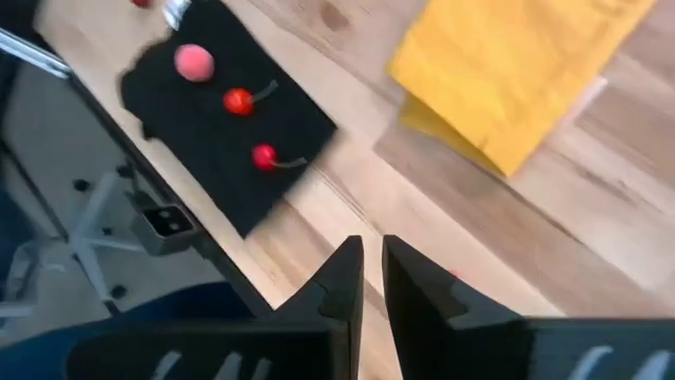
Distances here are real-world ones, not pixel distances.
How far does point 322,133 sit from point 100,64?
1.136 feet

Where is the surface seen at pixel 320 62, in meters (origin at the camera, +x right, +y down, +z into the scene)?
(-0.022, -0.113, 0.302)

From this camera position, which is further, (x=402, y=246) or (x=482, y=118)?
(x=482, y=118)

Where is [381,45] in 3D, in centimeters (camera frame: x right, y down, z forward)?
(3.0, -11.8, 27.8)

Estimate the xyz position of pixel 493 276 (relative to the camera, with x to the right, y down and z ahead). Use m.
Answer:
(0.110, 0.063, 0.253)

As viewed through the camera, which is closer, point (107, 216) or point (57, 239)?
point (57, 239)

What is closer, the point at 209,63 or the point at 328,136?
the point at 328,136

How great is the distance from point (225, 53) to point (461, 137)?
245 mm

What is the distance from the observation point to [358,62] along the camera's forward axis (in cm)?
28.7

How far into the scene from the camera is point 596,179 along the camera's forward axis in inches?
8.79

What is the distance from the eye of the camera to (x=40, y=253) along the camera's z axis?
1321 mm

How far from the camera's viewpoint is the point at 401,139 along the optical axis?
276 mm

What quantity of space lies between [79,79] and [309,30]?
362 millimetres

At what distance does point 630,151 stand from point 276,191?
0.26 m

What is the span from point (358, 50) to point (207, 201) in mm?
219

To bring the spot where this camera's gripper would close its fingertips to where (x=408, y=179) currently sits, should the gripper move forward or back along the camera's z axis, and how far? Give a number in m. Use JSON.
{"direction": "forward", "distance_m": 0.166}

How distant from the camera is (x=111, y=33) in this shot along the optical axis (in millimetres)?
425

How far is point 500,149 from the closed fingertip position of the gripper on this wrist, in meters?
0.16

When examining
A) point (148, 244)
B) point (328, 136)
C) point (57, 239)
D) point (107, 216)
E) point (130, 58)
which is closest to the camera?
point (328, 136)

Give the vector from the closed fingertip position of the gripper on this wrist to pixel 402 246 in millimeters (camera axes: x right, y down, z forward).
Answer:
(6, -3, -13)

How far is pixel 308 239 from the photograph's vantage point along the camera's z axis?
0.32 meters

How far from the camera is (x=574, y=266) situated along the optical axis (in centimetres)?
23.1

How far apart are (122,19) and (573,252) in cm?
52.9

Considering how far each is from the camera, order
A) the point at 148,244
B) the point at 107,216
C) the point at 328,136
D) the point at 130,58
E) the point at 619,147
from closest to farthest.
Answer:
the point at 619,147 → the point at 328,136 → the point at 148,244 → the point at 130,58 → the point at 107,216

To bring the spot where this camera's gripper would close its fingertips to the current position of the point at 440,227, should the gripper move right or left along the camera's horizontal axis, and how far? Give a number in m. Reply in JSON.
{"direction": "right", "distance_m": 0.064}

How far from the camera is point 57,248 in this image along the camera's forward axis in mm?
1486

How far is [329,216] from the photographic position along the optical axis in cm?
30.5
